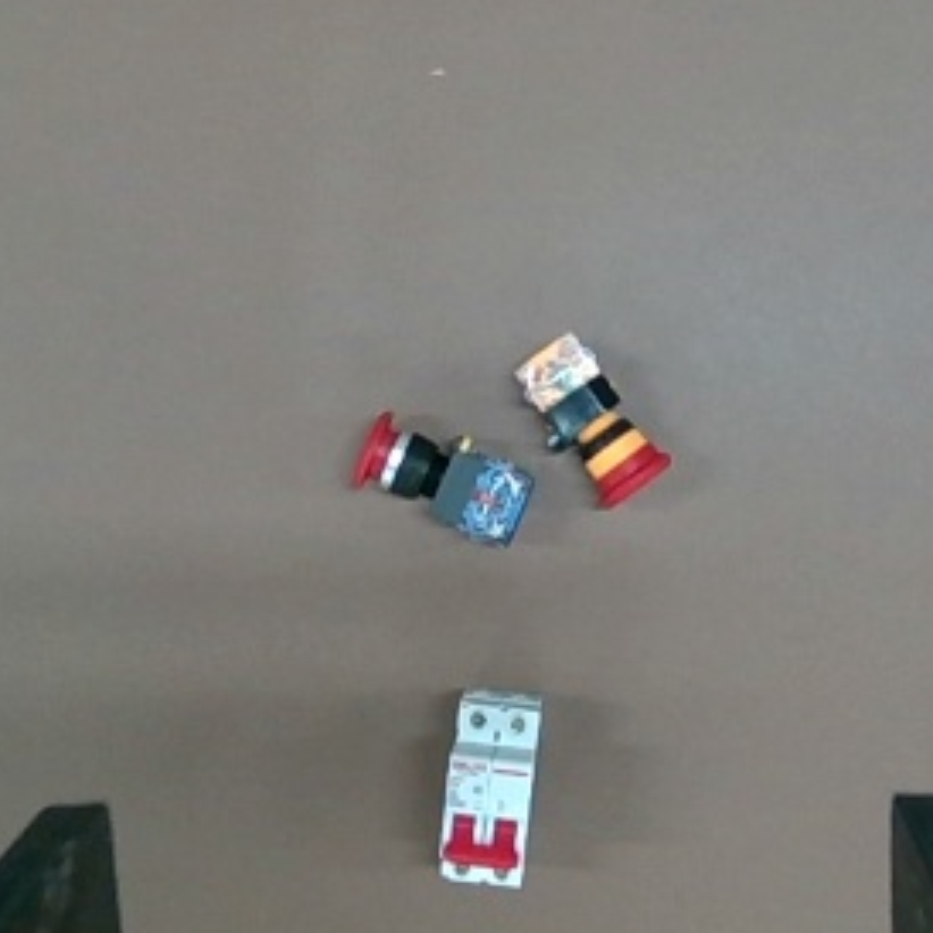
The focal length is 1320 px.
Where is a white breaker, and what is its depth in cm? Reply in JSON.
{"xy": [495, 726], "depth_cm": 57.0}
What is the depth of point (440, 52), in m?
0.629
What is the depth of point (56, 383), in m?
0.622
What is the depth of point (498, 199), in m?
0.625
